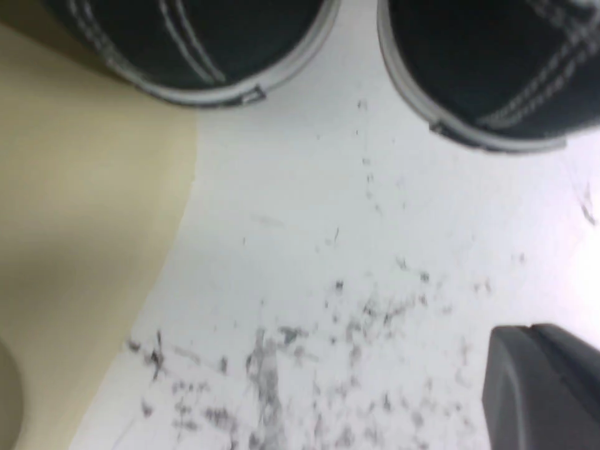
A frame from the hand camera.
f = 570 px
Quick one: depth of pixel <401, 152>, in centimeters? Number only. 22.4
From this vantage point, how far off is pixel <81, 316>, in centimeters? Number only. 19.1
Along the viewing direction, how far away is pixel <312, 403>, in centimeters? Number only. 23.3
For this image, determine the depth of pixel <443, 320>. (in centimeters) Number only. 22.8
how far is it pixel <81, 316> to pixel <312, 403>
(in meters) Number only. 0.099
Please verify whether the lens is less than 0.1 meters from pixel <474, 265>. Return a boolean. false
